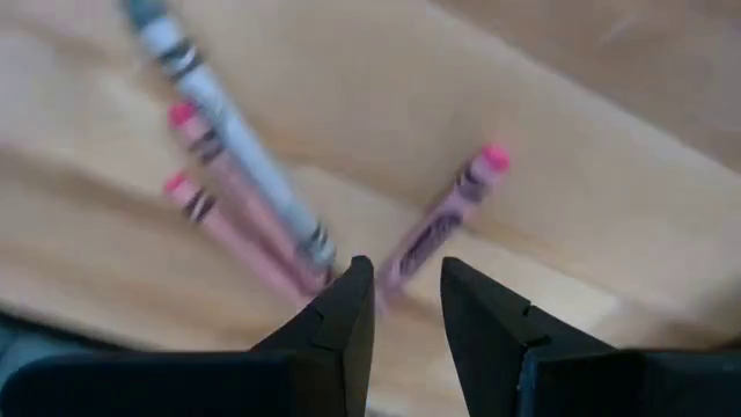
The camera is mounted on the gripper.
Q: Does the pale grey-white crayon @ (233, 152) have to be shifted right or left in the frame to come in line with the gripper?
A: Right
Q: The separate pink crayon @ (446, 214) is where the pale grey-white crayon @ (233, 152) has to end up. Which way does it move, left or right?
A: Right
Q: The gripper should line up with the separate pink crayon @ (446, 214). Does that mean moving down or up in the image?
A: Up
